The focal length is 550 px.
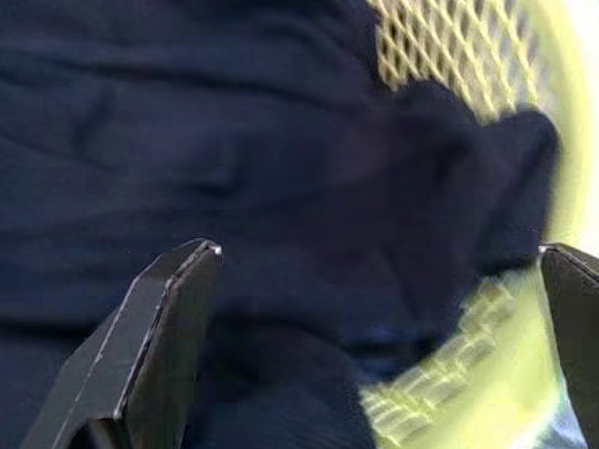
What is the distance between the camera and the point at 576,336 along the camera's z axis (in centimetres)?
9.1

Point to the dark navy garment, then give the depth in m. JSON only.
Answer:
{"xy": [158, 163], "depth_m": 0.187}

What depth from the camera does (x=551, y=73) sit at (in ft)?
0.506

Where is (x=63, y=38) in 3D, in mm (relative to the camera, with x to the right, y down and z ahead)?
(-87, -69, 206)

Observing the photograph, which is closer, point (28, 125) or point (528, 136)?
point (528, 136)

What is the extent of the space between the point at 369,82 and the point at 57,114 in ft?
0.361

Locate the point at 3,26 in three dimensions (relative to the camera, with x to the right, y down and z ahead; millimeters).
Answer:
(-108, -73, 206)

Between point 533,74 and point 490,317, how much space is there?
0.084 m

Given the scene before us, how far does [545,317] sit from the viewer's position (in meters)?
0.111

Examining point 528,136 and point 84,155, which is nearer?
point 528,136

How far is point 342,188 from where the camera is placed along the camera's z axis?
180 millimetres

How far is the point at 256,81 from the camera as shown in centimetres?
20.0

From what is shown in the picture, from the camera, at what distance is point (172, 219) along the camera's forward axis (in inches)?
7.12

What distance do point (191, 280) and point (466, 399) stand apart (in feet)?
0.193

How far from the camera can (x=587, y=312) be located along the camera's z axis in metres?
0.088

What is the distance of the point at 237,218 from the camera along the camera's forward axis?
0.182m

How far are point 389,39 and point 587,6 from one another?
0.336 ft

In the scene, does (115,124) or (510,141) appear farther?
(115,124)
